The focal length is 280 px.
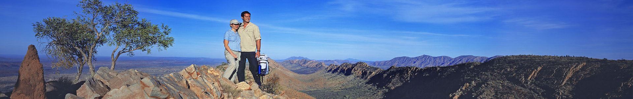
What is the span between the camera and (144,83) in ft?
17.5

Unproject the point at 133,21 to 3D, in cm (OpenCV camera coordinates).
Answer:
(-1057, -159, 1619)

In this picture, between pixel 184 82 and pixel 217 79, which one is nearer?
pixel 184 82

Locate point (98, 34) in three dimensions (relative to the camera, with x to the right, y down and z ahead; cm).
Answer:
(-1175, -83, 1511)

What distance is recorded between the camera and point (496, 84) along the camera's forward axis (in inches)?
766

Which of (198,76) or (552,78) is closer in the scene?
(198,76)

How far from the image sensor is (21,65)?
15.3ft

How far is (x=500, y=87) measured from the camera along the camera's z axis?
61.4 feet

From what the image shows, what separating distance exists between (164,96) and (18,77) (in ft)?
7.08

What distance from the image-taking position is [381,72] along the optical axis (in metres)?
38.4

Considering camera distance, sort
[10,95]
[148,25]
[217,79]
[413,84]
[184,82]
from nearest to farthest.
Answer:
[10,95], [184,82], [217,79], [148,25], [413,84]

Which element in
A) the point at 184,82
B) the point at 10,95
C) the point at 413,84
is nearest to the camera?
the point at 10,95

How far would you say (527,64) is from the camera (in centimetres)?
2089

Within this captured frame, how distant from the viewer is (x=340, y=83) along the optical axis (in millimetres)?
40375

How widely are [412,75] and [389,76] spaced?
4.32m

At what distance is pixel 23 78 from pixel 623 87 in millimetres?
21216

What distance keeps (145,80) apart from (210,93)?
216 centimetres

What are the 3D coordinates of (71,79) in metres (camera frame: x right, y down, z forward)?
(-7.57, 0.93, 8.66)

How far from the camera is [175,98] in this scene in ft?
18.0

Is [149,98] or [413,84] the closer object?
[149,98]

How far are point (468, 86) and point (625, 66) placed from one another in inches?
316

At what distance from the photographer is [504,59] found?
25.1 meters

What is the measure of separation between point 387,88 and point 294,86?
43.4ft
